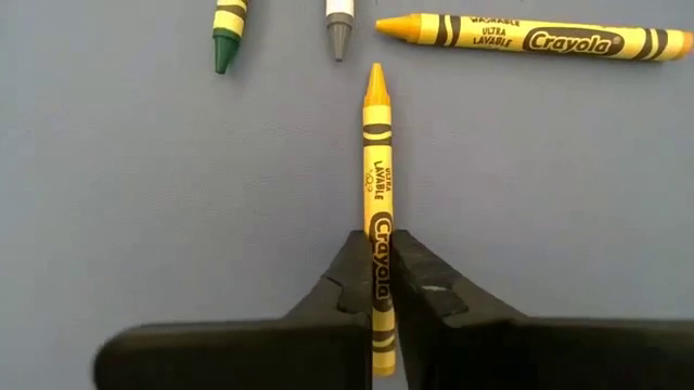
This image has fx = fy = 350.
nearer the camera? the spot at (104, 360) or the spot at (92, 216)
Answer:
The spot at (104, 360).
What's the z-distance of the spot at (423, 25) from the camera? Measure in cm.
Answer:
About 10.1 centimeters.
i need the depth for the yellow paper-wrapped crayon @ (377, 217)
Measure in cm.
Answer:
About 10.0 centimeters.
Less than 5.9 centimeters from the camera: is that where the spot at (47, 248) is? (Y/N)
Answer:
N.
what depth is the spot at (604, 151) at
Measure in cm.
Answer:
About 10.6 centimeters.
